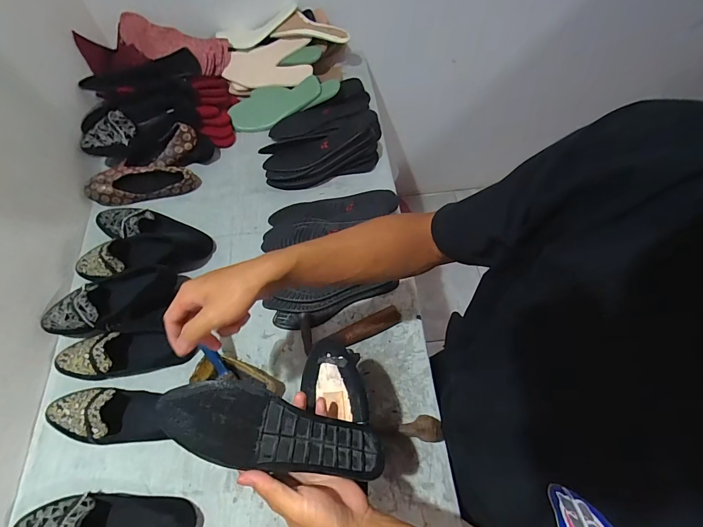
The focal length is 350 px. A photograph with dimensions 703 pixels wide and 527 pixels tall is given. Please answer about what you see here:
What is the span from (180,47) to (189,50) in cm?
1.9

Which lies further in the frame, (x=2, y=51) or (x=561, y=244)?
(x=2, y=51)

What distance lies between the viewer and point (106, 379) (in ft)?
2.051

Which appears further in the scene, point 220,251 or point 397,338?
point 220,251

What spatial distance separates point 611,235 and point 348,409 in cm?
32.5

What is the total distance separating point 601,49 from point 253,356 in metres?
1.266

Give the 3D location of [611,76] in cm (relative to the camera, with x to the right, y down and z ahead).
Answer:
(81.4, -58.4, 111.1)

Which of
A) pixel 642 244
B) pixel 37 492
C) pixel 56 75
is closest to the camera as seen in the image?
pixel 642 244

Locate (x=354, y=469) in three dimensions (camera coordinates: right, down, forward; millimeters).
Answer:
(3, 218, 377)

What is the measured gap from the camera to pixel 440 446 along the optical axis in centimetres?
56.5

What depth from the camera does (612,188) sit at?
23.2 cm

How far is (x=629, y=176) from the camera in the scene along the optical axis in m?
0.225

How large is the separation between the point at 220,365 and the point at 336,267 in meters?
0.325

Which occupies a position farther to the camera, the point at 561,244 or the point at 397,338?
the point at 397,338

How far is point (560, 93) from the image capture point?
3.805ft

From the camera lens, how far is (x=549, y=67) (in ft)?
3.396

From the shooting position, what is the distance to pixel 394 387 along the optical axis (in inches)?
24.08

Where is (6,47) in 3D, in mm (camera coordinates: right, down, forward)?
(-630, -394, 647)

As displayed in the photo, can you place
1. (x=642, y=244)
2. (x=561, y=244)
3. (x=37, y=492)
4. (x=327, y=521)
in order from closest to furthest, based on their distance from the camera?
(x=642, y=244) < (x=561, y=244) < (x=327, y=521) < (x=37, y=492)

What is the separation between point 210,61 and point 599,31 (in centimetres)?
103.3

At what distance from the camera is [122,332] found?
640 millimetres

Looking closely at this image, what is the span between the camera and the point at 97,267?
2.266 ft

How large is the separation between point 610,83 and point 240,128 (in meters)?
1.158
